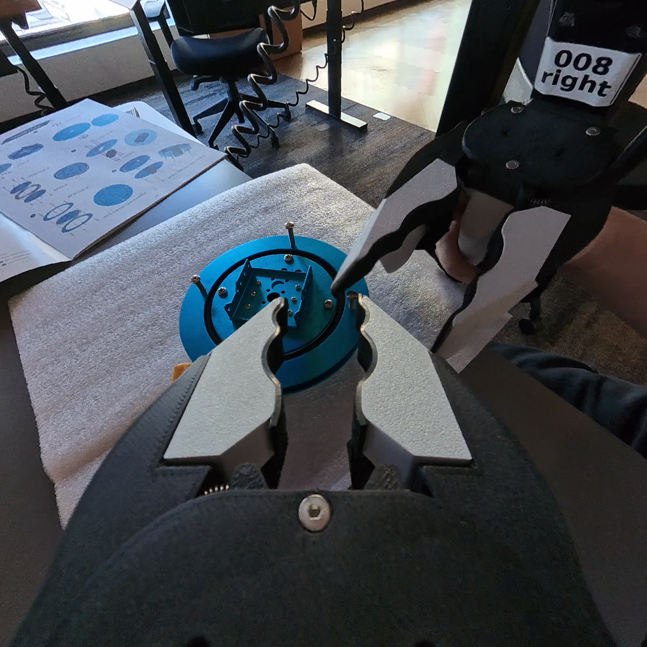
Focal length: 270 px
range to point (368,215):
25.6 cm.
range to the white foam sheet at (105,315):
21.0 cm.
range to point (19,341):
20.1 cm.
range to point (330,83):
175.6 cm.
range to point (173,423):
7.1 cm.
